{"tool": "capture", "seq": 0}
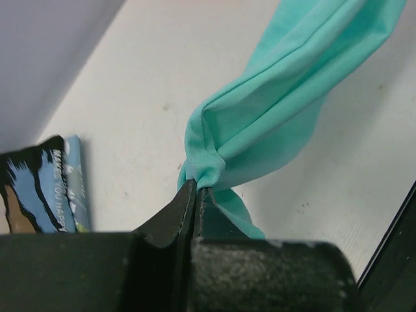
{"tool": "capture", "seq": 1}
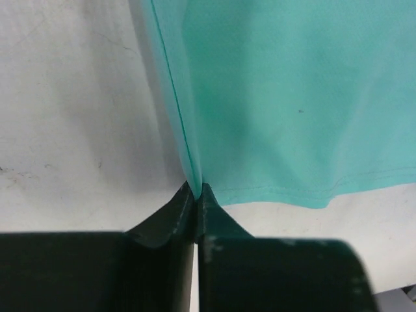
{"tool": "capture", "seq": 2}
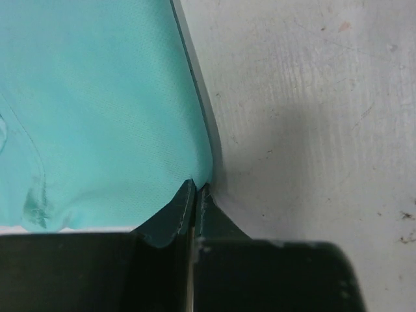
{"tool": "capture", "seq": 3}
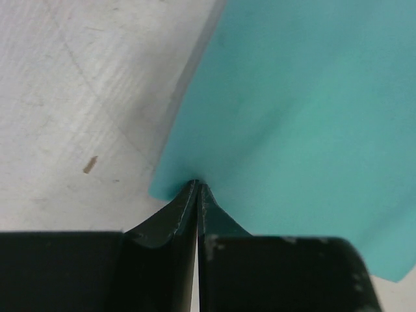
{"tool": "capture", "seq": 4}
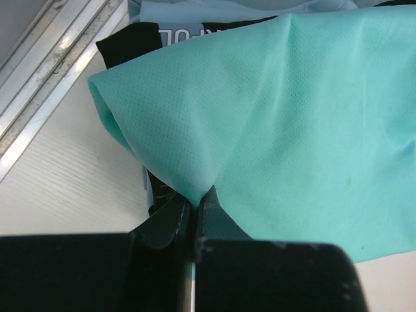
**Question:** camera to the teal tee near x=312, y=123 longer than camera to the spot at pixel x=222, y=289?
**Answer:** yes

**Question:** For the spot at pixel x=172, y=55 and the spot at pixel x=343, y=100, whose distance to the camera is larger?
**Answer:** the spot at pixel x=343, y=100

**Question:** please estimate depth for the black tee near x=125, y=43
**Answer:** 6.5 inches

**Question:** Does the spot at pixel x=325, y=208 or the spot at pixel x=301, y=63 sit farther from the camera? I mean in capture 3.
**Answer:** the spot at pixel x=325, y=208

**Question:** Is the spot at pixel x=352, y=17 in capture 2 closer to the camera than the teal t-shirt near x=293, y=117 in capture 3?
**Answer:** yes

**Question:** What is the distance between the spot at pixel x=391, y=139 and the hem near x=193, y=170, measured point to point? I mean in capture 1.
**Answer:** 5.2 inches

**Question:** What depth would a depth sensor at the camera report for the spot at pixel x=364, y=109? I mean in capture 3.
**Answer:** 6.3 inches

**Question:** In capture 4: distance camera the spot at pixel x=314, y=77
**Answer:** 6.3 inches

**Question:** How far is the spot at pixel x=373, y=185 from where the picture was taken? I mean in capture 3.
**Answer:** 7.1 inches

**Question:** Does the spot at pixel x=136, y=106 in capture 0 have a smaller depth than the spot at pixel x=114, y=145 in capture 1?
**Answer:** no

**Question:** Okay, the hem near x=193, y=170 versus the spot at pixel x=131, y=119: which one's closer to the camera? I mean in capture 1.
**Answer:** the spot at pixel x=131, y=119

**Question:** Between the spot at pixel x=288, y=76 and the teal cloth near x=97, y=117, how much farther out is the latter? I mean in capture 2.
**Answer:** 2.0 inches

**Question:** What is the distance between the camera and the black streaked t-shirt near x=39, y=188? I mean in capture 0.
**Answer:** 19.1 inches

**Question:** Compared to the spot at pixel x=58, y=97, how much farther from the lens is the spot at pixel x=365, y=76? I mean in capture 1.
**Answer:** 0.9 inches

